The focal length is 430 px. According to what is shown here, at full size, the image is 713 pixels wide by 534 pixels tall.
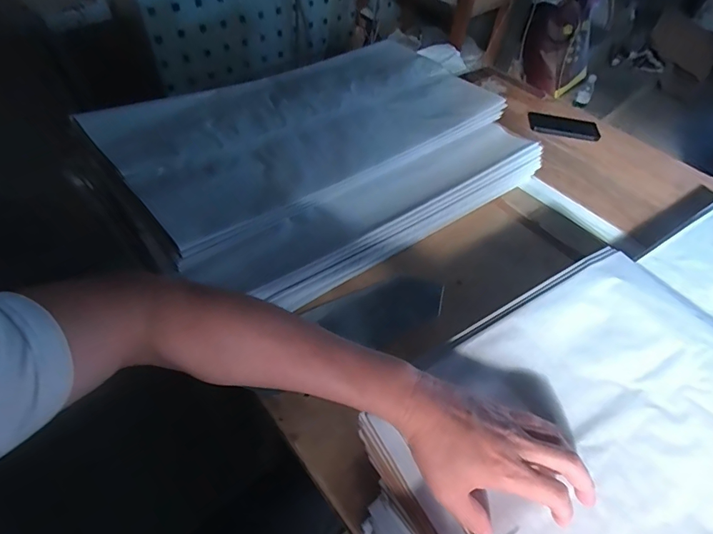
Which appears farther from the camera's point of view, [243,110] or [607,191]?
[607,191]

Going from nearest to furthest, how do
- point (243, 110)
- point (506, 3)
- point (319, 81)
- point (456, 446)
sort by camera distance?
point (456, 446) < point (243, 110) < point (319, 81) < point (506, 3)

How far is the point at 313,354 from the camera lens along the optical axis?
14.00 inches

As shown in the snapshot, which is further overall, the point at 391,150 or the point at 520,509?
the point at 391,150

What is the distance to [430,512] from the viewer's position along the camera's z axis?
39.1 centimetres

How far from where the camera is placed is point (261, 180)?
2.078ft

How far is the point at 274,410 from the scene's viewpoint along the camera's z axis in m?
0.52

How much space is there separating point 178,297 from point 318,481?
28.5 centimetres

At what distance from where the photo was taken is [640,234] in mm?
881

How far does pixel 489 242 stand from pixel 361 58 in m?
0.49

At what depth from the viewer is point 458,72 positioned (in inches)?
45.53

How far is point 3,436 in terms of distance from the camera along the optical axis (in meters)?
0.23

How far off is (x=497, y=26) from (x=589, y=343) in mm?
1526

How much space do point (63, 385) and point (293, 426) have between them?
0.30 metres

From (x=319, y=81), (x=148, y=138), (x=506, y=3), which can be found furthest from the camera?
(x=506, y=3)

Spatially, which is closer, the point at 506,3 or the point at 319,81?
the point at 319,81

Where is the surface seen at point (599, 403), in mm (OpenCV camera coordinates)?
(233, 131, 416)

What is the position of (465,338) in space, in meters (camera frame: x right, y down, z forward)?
(0.114, 0.075, 0.454)

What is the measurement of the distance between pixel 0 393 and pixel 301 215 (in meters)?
0.46

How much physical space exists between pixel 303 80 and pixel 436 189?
331 mm

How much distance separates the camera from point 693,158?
2018mm

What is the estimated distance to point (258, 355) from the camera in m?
0.35

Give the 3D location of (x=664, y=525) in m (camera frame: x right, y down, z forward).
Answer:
(0.251, 0.210, 0.353)
